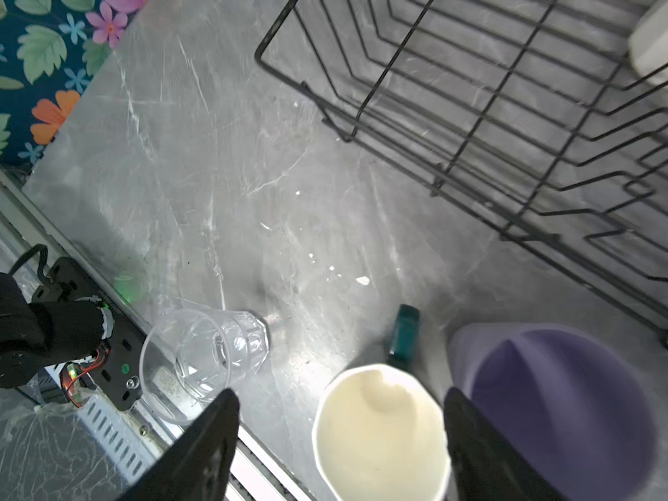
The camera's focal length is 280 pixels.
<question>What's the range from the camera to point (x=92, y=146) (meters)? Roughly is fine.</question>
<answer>0.39m</answer>
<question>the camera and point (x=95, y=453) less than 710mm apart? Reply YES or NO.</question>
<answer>YES</answer>
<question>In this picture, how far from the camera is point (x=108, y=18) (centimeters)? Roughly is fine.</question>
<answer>44cm</answer>
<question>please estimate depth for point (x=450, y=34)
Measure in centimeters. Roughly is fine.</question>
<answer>30cm</answer>
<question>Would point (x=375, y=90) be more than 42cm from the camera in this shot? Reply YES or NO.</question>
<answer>NO</answer>
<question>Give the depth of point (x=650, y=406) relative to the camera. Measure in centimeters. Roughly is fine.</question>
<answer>14cm</answer>
